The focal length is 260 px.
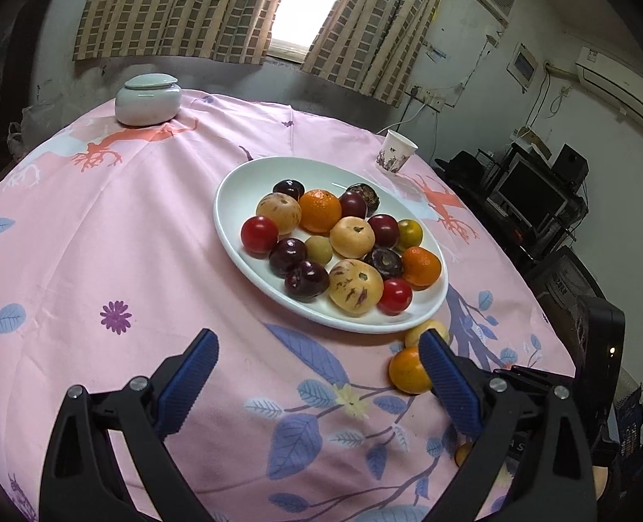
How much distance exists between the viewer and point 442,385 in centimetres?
8.7

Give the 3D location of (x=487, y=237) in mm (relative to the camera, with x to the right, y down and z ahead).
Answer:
(342, -47, 451)

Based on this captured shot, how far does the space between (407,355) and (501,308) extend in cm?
24.3

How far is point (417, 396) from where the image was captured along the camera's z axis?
0.178 metres

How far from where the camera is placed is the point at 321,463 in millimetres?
121

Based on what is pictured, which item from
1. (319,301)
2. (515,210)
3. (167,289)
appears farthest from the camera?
(515,210)

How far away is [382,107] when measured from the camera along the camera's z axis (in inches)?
42.05

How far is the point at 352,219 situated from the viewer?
10.04 inches

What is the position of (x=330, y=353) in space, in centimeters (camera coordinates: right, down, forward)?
(0.7, 6.9, 18.4)

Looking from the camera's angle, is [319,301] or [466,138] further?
[466,138]

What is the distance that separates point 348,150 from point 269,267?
1.336 ft

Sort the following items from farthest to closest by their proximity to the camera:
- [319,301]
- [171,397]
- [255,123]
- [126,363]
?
[255,123], [319,301], [126,363], [171,397]

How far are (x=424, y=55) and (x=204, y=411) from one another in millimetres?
1441

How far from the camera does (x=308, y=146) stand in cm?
46.5

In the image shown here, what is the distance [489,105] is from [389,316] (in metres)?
1.596

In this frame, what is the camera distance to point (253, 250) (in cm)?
20.6

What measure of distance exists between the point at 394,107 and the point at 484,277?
3.131 ft

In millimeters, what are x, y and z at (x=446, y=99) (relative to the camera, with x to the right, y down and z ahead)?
(676, -864, 1069)

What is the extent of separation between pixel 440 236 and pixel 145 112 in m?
0.548

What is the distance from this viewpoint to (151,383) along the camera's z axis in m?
0.066

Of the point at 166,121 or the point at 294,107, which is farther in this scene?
the point at 294,107

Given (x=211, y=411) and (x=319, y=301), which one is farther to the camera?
(x=319, y=301)

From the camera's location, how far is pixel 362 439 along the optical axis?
139 millimetres
